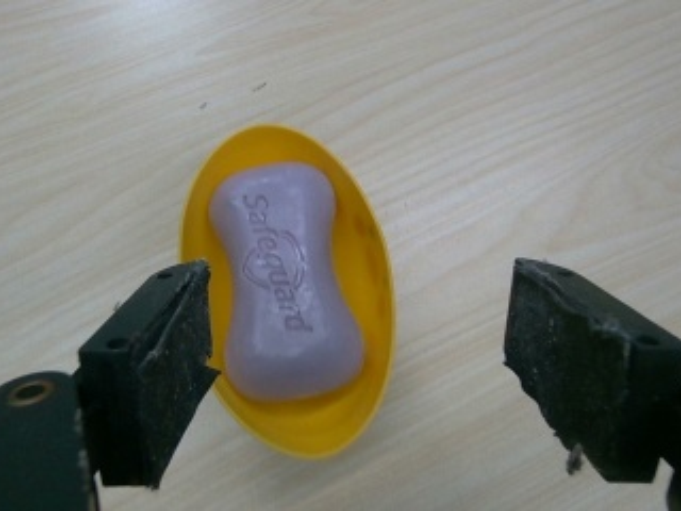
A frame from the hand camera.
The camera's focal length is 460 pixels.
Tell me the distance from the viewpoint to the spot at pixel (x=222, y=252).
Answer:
17.9 cm.
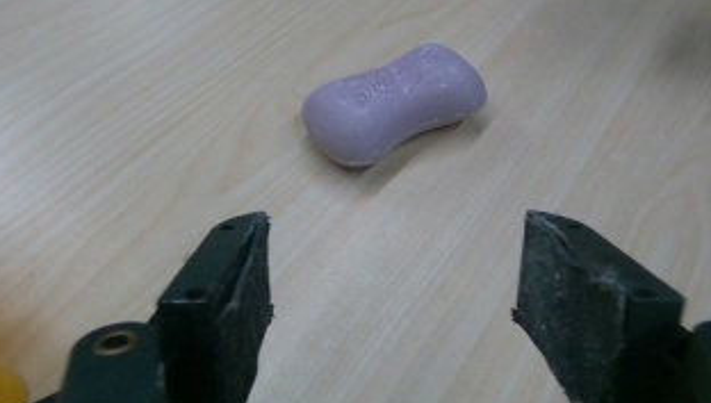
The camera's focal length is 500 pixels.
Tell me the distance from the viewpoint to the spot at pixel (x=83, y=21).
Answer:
31.7 cm.
